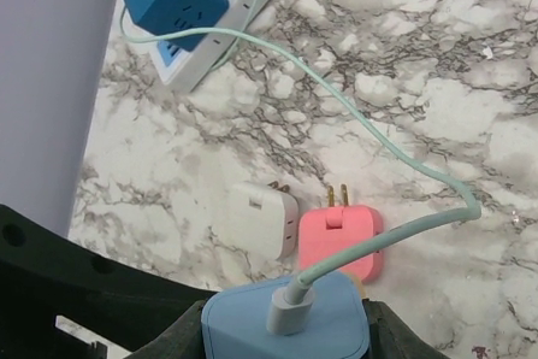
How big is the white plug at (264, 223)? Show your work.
True size: about 5.7 cm
Edge pixels: (264, 186), (264, 255)
Apparent size = 255 - 186 = 69 px
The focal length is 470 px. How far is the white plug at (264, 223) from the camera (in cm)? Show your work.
Depth = focal length * true size / apparent size = 470 * 5.7 / 69 = 38.8 cm
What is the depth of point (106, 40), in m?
0.613
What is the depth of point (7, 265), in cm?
14.8
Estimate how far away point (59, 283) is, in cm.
16.0
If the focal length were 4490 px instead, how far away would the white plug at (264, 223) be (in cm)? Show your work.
Depth = focal length * true size / apparent size = 4490 * 5.7 / 69 = 370.9 cm
